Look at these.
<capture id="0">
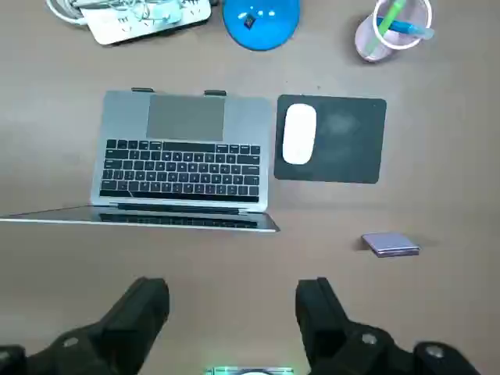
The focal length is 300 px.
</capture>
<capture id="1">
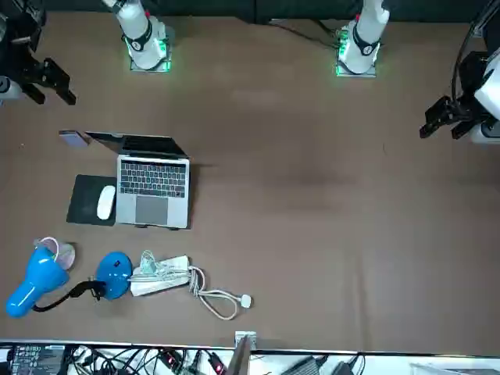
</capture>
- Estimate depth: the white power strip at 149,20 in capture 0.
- about 517 millimeters
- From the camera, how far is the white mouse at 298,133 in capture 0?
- about 562 millimeters
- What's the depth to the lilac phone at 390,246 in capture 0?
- about 549 millimeters
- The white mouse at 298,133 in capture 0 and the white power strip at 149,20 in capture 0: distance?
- about 326 millimeters
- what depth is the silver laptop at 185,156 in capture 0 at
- about 530 millimeters
